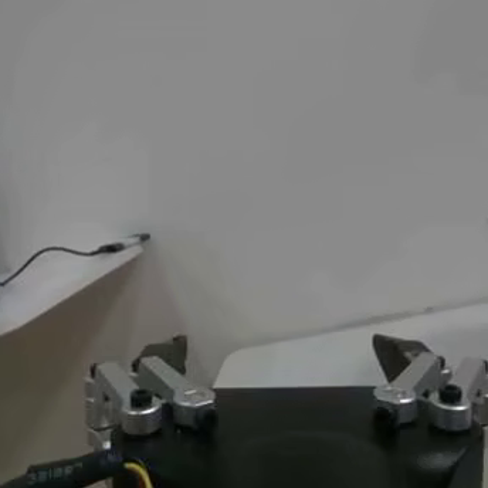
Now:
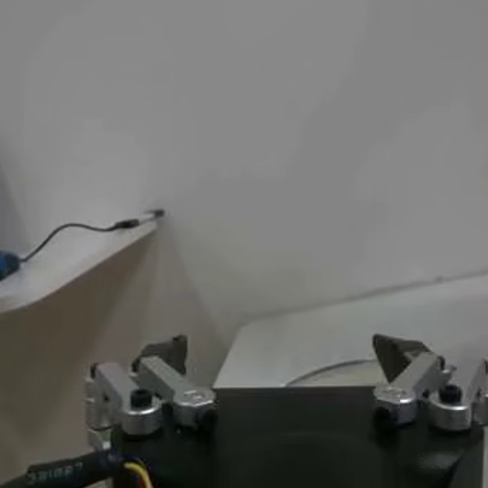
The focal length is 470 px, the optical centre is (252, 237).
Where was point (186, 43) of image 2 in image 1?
[176, 66]
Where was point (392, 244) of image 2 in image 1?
[381, 273]
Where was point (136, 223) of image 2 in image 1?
[121, 247]
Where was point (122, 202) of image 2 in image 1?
[107, 225]
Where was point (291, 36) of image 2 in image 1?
[282, 62]
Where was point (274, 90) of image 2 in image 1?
[264, 115]
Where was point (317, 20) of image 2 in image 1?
[307, 48]
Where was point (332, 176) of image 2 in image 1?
[321, 203]
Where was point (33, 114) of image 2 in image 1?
[17, 134]
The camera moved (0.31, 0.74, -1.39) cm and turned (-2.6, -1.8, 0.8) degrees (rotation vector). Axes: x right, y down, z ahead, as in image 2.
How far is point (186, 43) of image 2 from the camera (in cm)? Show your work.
Same point in image 1: (176, 66)
Lens distortion: small
Corrected for the turn = (176, 66) rotated by (2.6, 1.8, -0.8) degrees = (187, 43)
Shift in x = 187 - 186 = 1 px, too small to triangulate
Depth by eye: about 70.5 cm
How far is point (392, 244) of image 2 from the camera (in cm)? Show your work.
Same point in image 1: (381, 273)
Lens distortion: small
Corrected for the turn = (381, 273) rotated by (2.6, 1.8, -0.8) degrees = (397, 250)
Shift in y = 250 - 244 = 6 px, too small to triangulate
Depth by eye: about 71.7 cm
